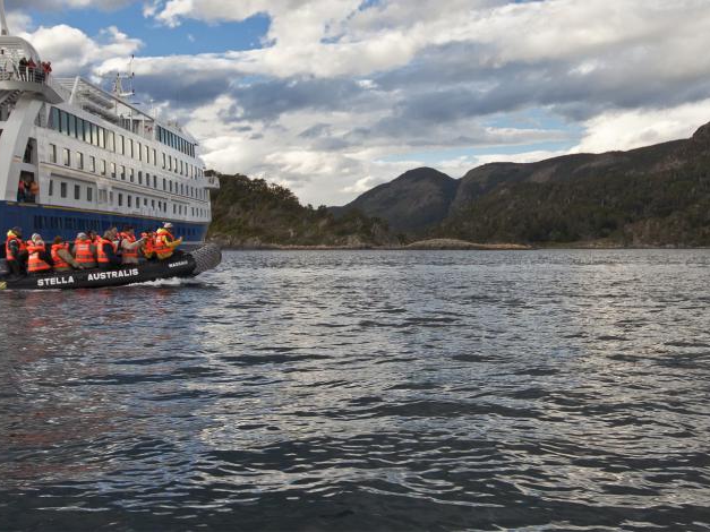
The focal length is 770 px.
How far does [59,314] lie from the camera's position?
18.0 m

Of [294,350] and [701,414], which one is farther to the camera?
[294,350]

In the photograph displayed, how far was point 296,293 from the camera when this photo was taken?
1057 inches

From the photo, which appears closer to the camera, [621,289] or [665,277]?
[621,289]

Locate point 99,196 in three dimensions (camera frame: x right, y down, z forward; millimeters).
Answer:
(-17803, -4839, 52038)

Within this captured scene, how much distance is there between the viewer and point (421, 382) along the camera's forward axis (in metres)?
10.1

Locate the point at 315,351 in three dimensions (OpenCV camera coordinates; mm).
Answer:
(-670, 1403, 12652)

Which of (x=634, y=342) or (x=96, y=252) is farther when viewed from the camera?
(x=96, y=252)

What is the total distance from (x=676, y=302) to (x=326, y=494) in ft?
69.2

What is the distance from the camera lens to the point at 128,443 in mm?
6670

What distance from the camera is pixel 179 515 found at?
16.4 ft

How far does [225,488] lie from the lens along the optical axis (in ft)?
18.3

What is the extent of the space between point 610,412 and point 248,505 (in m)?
4.66

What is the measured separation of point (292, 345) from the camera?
43.6 feet

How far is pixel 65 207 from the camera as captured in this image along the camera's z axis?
46111 mm

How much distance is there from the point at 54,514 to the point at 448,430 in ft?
12.6

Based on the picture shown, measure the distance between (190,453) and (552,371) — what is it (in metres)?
6.19

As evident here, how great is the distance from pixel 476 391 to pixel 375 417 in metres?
1.97

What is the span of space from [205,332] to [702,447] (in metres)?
9.91

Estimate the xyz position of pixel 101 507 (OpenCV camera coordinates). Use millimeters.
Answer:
(-1717, 1637, 5064)

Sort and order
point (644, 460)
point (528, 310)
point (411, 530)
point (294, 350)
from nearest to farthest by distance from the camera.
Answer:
point (411, 530) < point (644, 460) < point (294, 350) < point (528, 310)

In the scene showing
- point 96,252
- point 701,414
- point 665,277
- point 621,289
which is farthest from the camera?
point 665,277

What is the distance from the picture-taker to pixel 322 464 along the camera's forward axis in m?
6.23
